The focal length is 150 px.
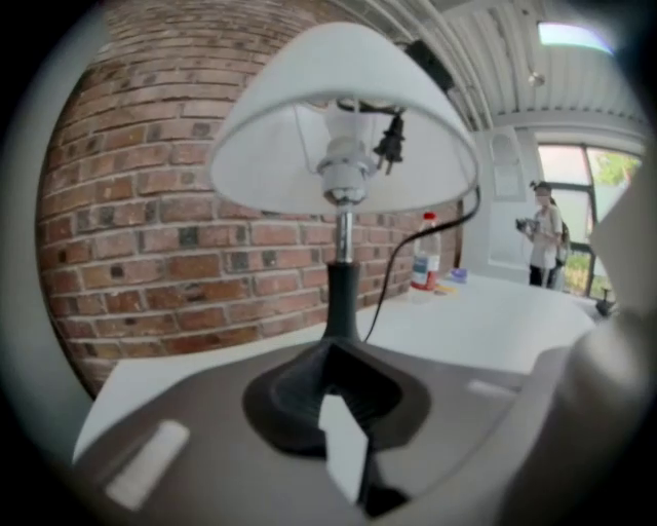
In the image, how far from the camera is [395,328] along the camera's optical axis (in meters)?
0.255

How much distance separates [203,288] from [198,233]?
0.112 m

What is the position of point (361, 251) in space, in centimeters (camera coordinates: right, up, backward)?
(10.5, 3.9, -49.5)

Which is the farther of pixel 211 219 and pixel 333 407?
pixel 211 219

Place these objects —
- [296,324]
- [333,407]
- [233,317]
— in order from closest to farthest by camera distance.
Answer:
[333,407], [233,317], [296,324]

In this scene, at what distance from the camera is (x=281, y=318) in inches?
14.80

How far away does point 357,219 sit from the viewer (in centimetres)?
46.6

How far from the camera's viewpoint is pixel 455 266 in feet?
3.967

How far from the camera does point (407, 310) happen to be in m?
0.318

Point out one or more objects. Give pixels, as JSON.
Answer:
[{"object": "lamp", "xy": [344, 155]}]

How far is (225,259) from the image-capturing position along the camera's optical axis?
287mm

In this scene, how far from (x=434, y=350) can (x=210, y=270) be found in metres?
0.425

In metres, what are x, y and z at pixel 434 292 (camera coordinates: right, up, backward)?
(0.328, -0.091, -0.427)

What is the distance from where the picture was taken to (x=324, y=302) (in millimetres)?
444

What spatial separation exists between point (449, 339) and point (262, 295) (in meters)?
0.385

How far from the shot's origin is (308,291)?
40.8 cm

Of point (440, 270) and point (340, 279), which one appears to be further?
point (440, 270)

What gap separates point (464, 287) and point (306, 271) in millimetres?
562
